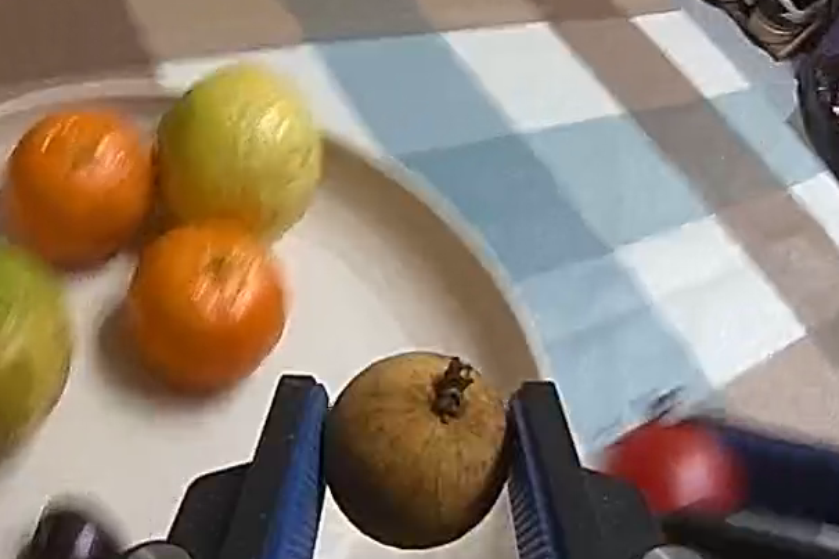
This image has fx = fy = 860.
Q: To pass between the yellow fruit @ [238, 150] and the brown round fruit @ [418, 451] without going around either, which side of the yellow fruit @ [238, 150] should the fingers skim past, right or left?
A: right
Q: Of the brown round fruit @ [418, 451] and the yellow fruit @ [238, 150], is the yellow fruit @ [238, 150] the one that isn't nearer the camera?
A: yes
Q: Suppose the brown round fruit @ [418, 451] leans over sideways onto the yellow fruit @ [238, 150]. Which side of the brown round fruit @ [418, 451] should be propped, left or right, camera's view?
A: left
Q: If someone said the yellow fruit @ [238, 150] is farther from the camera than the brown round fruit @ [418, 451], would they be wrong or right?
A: right
